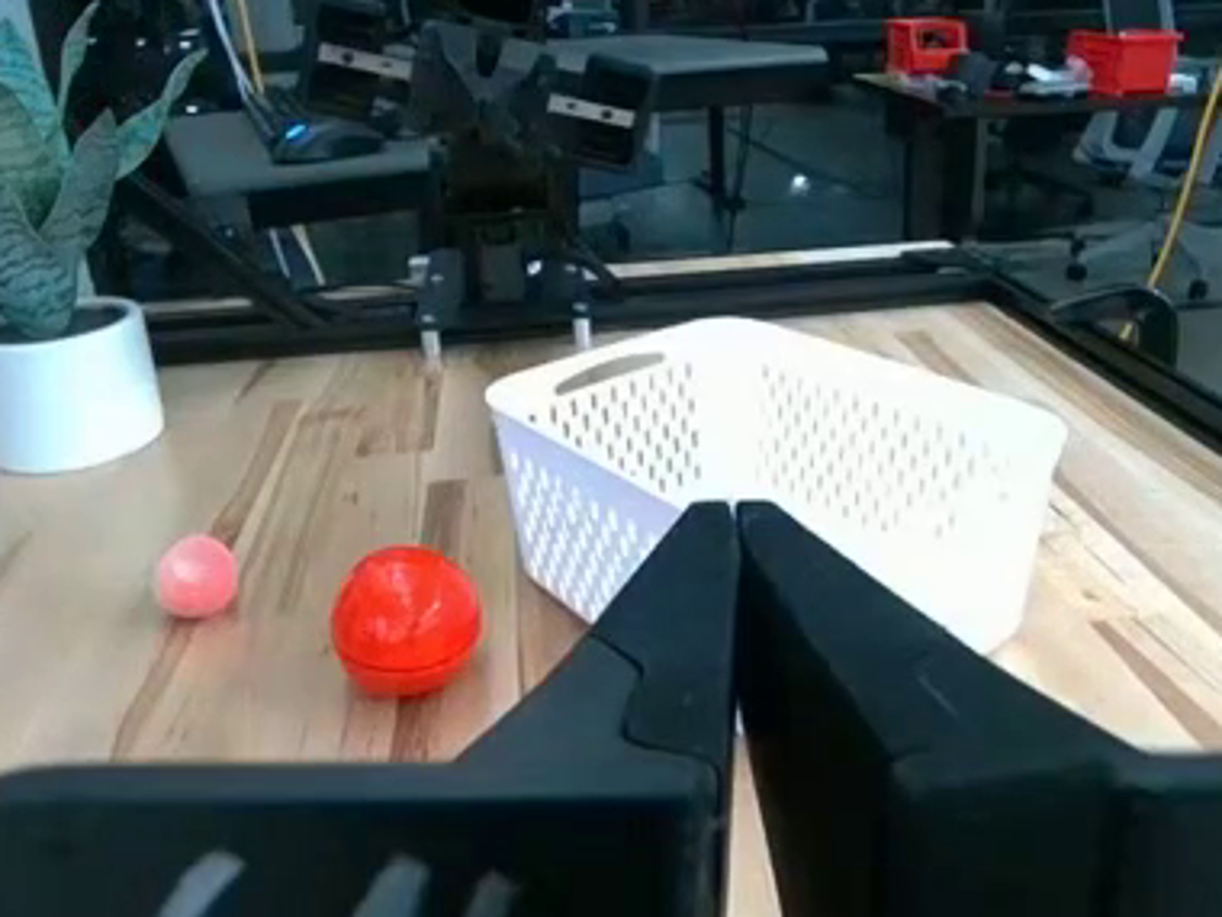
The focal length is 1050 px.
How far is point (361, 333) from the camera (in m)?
0.730
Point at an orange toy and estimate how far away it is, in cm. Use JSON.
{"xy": [406, 616], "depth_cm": 36.9}
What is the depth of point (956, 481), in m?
0.415
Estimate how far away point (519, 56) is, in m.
0.554
